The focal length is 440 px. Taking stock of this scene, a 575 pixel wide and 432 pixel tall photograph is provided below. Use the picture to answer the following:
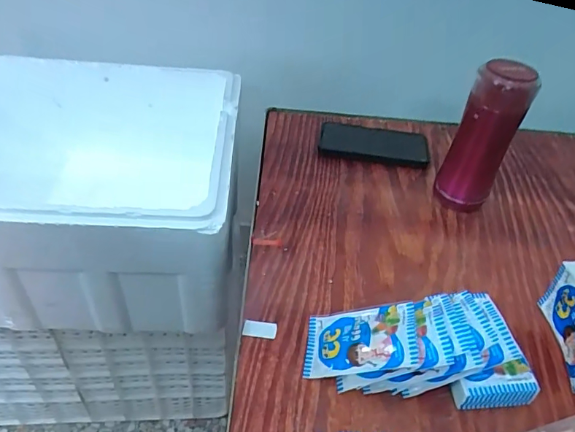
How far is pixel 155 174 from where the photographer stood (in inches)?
40.93

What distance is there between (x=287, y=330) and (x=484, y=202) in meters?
0.338

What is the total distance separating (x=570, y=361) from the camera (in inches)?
16.59

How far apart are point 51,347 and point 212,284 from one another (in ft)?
1.277

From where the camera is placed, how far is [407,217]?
1.894 ft

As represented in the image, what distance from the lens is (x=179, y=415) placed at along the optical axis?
98.3 cm

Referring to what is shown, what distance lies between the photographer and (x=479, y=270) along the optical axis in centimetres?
51.5

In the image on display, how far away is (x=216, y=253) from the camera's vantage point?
53.5 centimetres

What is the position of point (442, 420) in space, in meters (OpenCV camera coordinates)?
(0.135, 0.178, 0.384)

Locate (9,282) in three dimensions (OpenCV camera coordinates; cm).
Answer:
(-35.9, 8.5, 56.9)

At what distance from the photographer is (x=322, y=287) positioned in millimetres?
484

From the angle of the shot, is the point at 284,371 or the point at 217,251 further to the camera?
the point at 217,251

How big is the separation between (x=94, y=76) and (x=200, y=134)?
23.4 centimetres

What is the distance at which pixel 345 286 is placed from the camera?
1.604ft

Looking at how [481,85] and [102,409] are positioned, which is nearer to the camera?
[481,85]

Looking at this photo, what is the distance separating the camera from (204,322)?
0.637 metres

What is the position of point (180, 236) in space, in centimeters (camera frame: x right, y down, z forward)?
(-12.6, 2.4, 51.8)

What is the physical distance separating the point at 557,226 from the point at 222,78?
1.959ft

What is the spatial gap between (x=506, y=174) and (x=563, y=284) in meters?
0.256

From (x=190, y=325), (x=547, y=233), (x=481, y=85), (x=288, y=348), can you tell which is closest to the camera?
(x=288, y=348)

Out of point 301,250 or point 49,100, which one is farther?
point 49,100

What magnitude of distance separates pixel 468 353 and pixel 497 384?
1.71 inches

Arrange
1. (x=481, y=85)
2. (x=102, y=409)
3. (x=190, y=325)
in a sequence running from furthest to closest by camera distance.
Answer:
(x=102, y=409) > (x=190, y=325) > (x=481, y=85)
